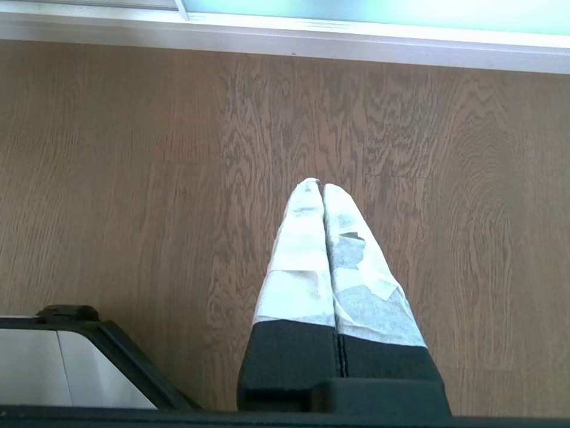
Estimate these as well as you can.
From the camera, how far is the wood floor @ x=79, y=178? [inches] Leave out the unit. 27.6
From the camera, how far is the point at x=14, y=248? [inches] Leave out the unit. 26.8
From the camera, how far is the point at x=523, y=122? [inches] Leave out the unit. 28.6
